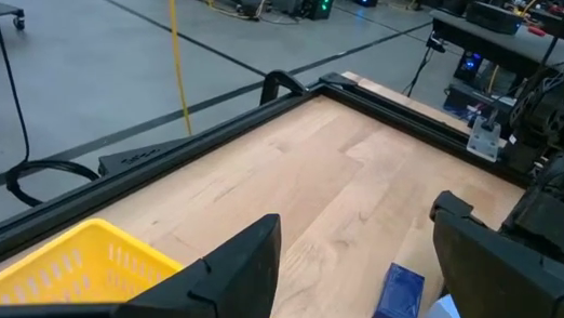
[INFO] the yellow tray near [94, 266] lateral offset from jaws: left: 7 inches
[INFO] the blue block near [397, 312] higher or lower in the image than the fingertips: lower
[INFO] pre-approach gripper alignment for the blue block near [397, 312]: right: 2 inches / down: 6 inches
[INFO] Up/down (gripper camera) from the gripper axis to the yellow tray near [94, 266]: down
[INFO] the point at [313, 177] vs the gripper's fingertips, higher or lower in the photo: higher
